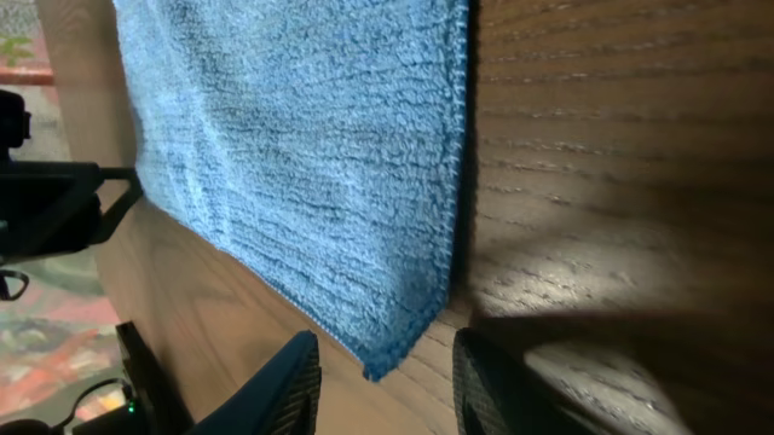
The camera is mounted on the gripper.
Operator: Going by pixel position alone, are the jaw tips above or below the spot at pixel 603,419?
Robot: The jaw tips appear above the spot at pixel 603,419 in the image.
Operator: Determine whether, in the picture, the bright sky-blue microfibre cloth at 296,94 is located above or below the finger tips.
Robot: The bright sky-blue microfibre cloth at 296,94 appears above the finger tips in the picture.
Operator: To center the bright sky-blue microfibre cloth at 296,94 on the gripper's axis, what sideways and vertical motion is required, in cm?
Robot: It's 2.7 centimeters left and 5.5 centimeters up in the gripper's frame.
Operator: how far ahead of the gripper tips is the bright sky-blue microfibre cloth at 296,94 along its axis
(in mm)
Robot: The bright sky-blue microfibre cloth at 296,94: 55 millimeters.
